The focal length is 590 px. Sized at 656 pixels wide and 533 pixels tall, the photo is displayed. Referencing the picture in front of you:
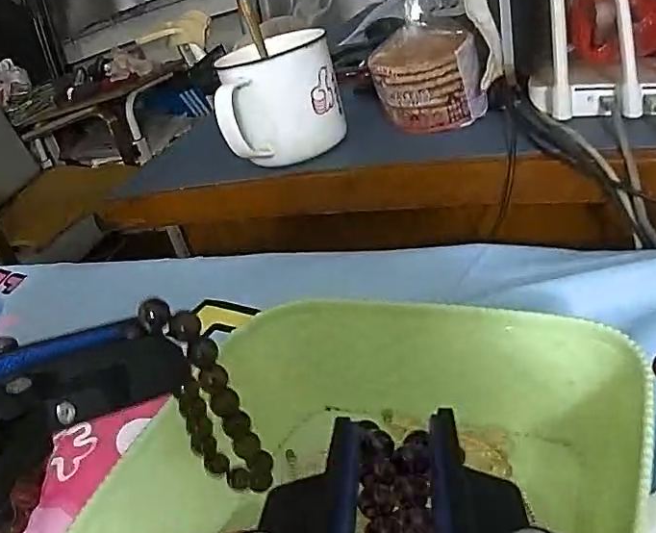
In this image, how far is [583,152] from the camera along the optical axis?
0.338 meters

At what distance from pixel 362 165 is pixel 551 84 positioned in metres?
0.147

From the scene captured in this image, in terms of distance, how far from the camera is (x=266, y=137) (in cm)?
42.5

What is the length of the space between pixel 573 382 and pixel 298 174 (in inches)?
10.78

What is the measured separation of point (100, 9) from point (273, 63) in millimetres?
1852

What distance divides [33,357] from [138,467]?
7.7cm

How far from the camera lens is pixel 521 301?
289 mm

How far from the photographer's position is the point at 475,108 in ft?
1.366

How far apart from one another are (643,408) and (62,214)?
5.220 feet

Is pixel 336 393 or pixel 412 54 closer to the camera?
pixel 336 393

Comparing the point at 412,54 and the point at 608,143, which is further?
the point at 412,54

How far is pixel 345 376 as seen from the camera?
0.261m

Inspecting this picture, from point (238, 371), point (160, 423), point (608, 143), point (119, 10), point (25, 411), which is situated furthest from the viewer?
point (119, 10)

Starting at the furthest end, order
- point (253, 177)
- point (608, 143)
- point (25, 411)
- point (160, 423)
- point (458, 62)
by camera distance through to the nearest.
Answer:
point (253, 177) > point (458, 62) > point (608, 143) > point (160, 423) > point (25, 411)

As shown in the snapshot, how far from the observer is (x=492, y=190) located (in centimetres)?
37.2

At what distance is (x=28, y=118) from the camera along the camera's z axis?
5.817ft

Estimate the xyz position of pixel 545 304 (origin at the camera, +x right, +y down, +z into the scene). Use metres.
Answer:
(0.110, 0.019, 0.285)

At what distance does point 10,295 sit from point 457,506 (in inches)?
20.07

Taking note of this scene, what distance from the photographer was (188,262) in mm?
443

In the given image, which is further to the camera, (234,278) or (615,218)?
(234,278)

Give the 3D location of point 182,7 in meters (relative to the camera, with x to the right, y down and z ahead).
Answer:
(-0.498, -0.855, 1.786)

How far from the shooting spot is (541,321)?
0.206 m

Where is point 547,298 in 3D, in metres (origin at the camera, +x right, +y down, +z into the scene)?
(0.112, 0.016, 0.286)
